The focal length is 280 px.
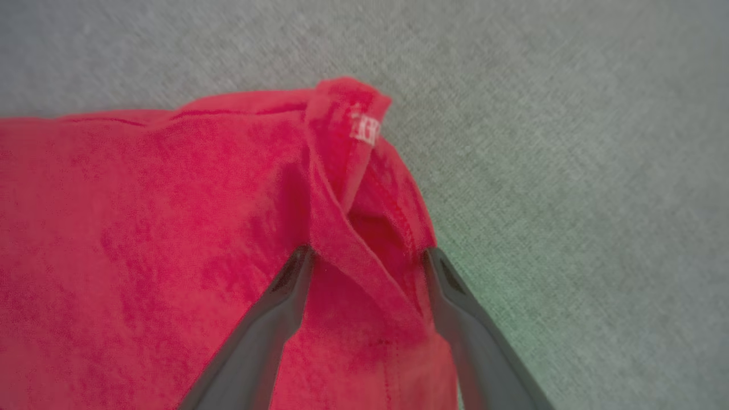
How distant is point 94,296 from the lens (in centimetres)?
10.9

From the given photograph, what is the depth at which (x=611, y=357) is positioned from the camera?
122 mm

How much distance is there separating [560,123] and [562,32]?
1.65 inches

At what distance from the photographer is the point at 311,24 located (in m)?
0.11

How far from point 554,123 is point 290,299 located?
0.409 ft

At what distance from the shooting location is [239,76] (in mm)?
109

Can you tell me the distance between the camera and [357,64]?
0.11 metres

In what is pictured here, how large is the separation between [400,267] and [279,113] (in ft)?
0.24

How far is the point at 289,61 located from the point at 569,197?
0.420ft

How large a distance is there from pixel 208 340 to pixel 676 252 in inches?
8.30

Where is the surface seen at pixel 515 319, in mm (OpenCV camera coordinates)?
(64, 48, 117)

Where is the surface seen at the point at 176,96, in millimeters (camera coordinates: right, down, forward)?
(-72, -42, 108)

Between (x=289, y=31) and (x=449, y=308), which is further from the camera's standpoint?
(x=289, y=31)

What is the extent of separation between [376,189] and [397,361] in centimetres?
7.2

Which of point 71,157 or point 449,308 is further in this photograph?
point 71,157

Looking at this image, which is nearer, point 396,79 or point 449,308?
point 449,308

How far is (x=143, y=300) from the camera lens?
0.11 metres

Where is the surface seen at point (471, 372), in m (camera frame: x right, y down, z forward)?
(0.026, 0.040, 0.067)

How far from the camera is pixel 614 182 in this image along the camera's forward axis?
0.12 metres

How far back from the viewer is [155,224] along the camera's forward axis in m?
0.11

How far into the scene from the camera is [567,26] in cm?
12.1
